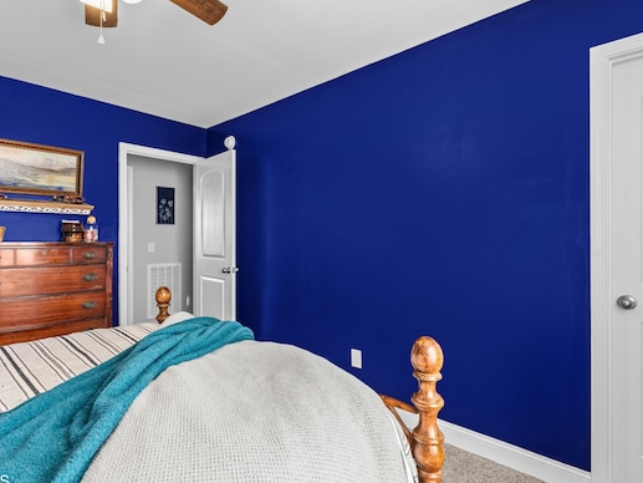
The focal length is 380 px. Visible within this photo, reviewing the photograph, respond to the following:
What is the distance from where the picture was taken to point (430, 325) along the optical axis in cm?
244

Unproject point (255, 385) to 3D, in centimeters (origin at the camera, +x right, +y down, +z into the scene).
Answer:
(-19, 41, 108)

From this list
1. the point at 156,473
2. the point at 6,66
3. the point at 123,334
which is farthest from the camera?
the point at 6,66

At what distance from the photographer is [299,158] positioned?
3.18 m

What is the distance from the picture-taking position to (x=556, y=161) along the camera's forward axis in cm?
199

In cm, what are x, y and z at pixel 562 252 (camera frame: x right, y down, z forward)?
(119, 5, 198)

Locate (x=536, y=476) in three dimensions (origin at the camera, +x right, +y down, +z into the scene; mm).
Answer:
(1092, 1199, 2036)

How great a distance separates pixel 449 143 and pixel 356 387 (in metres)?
1.76

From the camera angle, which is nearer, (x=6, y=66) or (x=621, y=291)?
(x=621, y=291)

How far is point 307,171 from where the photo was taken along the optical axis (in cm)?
312

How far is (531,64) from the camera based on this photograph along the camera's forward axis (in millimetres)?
2073

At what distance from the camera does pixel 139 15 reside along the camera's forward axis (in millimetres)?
2046

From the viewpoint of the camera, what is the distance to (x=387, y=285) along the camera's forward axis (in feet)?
8.62

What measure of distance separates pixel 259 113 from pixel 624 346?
309 cm

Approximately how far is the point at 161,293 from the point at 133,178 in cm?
306

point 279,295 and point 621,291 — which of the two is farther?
point 279,295

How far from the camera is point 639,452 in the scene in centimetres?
183

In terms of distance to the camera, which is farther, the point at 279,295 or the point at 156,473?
the point at 279,295

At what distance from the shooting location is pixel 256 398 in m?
0.99

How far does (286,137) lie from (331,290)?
138 cm

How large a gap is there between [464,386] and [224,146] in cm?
306

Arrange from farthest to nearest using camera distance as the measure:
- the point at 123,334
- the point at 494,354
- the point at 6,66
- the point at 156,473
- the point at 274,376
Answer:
the point at 6,66, the point at 494,354, the point at 123,334, the point at 274,376, the point at 156,473

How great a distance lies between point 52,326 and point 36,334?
11 centimetres
